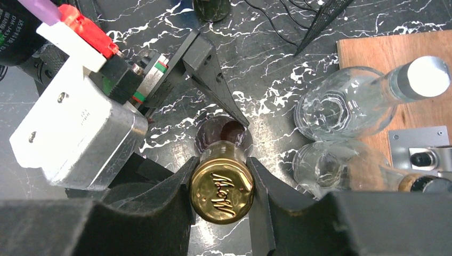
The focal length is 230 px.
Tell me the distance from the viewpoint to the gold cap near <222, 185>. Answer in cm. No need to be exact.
about 10 centimetres
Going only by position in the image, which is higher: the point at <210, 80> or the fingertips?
the point at <210, 80>
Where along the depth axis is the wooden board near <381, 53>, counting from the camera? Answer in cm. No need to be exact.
about 41 centimetres
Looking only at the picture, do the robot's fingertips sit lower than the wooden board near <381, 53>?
yes
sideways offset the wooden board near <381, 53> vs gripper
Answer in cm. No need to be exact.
28 centimetres to the right
